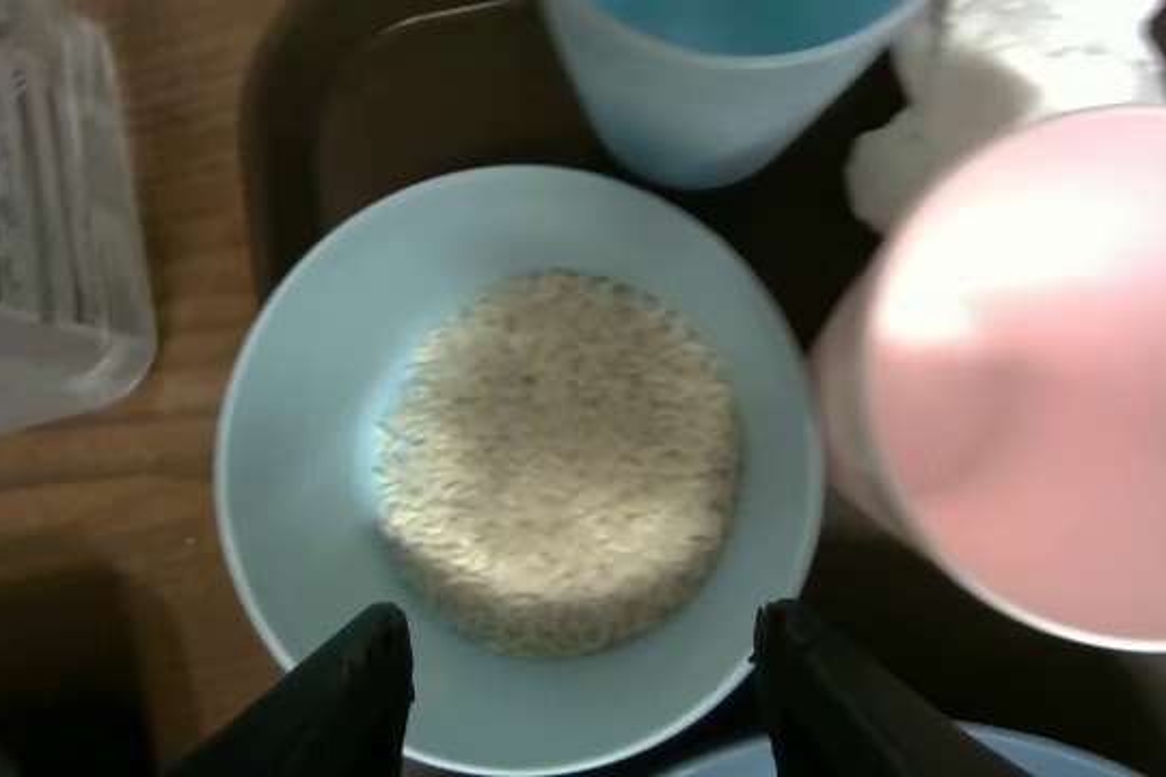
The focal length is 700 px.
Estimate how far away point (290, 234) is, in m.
0.193
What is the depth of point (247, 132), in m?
0.197
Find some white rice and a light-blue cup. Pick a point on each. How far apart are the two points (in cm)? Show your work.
White rice: pixel (558, 456), depth: about 17.5 cm
Light-blue cup: pixel (704, 76), depth: about 11.1 cm
Difference in the image plane: about 7.1 cm
Depth difference = 17.5 - 11.1 = 6.4 cm
Total distance = sqrt(difference in the image plane^2 + depth difference^2) = sqrt(7.1^2 + 6.4^2) = 9.6 cm
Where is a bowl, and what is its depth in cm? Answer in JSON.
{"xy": [514, 715], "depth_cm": 14.7}
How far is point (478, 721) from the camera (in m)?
0.144
